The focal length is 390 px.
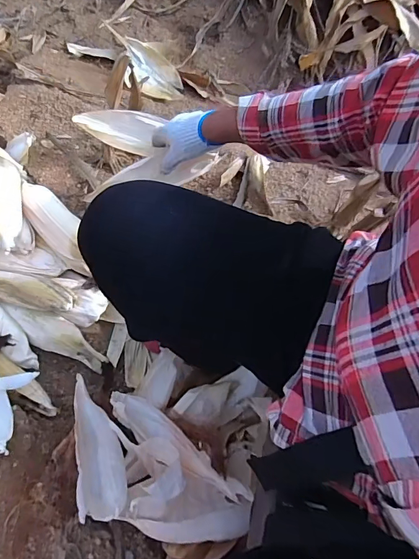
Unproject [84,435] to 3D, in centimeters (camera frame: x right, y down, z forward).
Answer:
(-19.1, 21.5, 57.5)

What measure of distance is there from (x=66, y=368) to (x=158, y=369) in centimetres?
19.7

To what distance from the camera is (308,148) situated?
0.463 metres

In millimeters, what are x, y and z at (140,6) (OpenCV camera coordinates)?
(-214, -847, 1058)

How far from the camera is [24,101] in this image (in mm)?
788

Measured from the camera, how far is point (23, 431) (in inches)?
22.93

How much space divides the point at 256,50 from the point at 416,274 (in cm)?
106.7

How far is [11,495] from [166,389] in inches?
9.98

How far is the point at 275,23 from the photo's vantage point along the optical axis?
3.540ft

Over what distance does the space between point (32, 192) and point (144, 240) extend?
40.6 centimetres

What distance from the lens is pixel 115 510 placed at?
1.609 ft

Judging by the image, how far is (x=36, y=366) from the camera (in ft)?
2.198

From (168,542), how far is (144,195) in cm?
41.6

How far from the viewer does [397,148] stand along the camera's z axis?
1.082 feet

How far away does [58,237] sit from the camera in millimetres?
679

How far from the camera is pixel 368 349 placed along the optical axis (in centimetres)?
28.3

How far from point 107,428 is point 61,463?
0.084m

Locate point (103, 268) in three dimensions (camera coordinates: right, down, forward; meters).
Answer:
(-0.122, -0.017, 0.417)
